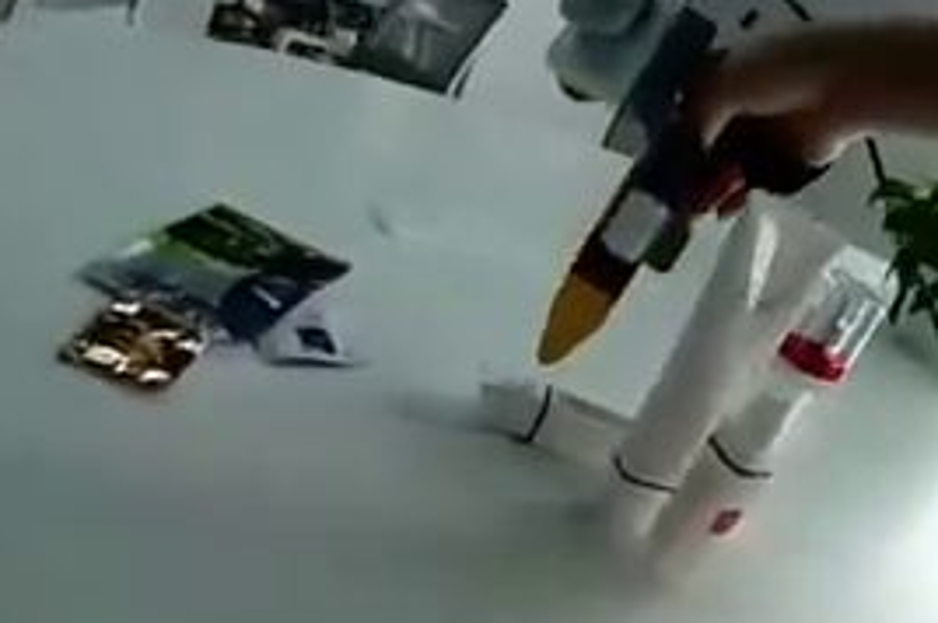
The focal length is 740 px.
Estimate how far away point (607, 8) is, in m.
0.304
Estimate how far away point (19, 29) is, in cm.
65.6
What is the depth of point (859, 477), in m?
0.581
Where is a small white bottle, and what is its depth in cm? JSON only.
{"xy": [733, 470], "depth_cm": 32.5}
